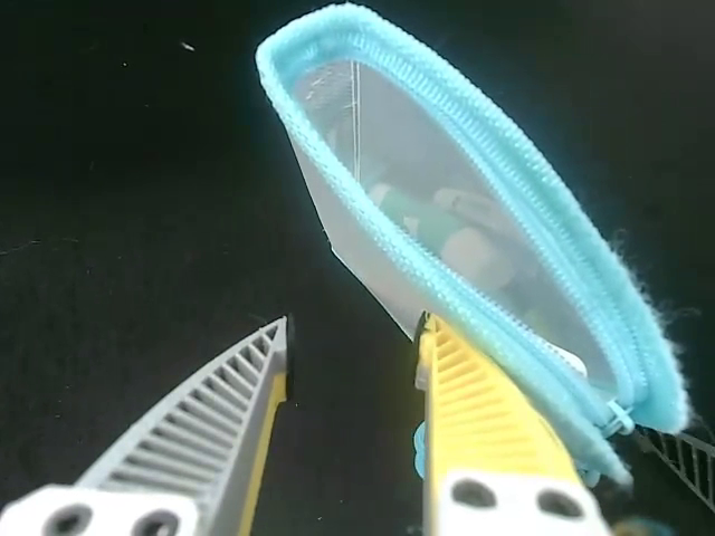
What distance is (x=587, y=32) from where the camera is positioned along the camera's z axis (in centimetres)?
39.9

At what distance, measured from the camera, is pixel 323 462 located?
0.283 metres

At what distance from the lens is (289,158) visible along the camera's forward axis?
346mm

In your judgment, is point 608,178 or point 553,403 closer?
point 553,403

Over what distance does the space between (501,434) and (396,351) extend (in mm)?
217

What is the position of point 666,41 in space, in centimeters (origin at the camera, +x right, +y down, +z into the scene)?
(25.4, -17.3, 40.1)

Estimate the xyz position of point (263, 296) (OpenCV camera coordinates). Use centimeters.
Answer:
(-5.1, 2.2, 31.3)

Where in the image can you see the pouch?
(369, 269)

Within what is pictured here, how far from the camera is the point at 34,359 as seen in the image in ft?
0.964

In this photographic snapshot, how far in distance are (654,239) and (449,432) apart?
31.5 cm

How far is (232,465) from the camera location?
0.079 metres

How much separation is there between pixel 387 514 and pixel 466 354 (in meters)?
0.198

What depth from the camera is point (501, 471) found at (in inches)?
3.21

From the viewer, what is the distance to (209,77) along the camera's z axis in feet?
1.197

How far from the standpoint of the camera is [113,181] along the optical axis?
33.3 centimetres

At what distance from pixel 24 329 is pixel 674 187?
0.432 meters

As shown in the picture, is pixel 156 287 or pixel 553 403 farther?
pixel 156 287
